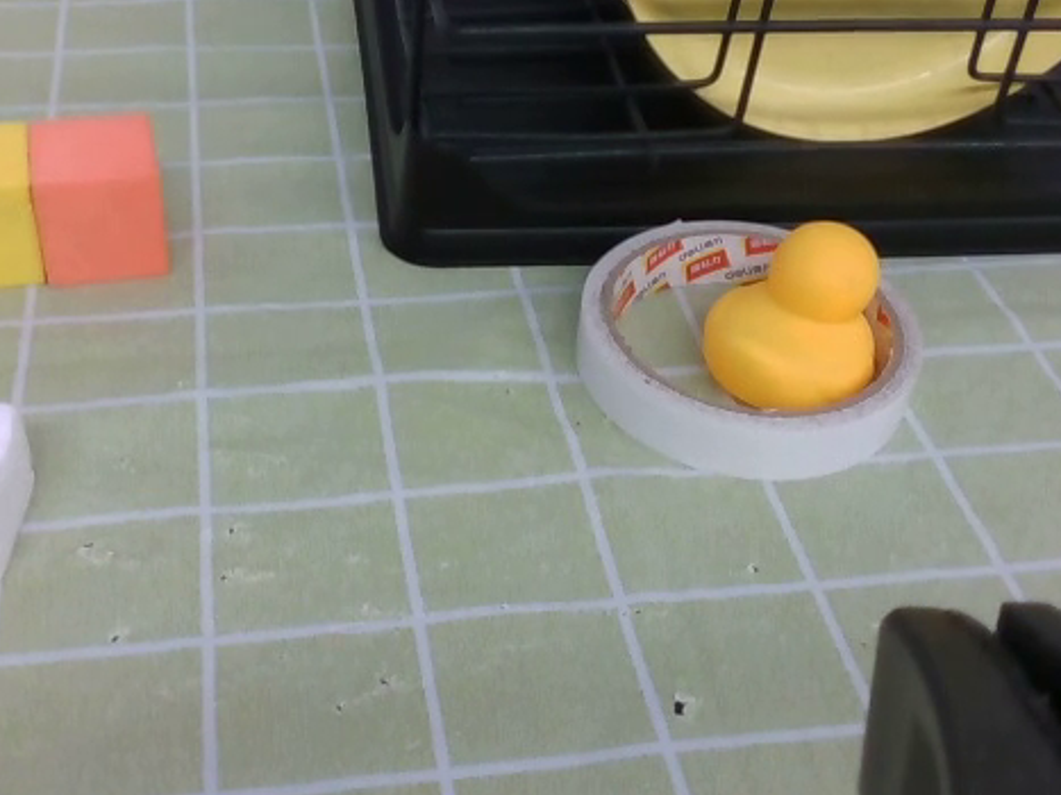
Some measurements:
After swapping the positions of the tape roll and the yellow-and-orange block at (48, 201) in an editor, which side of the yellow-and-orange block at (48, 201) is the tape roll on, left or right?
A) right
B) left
B
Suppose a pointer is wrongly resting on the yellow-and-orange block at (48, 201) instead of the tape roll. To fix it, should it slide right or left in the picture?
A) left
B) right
B
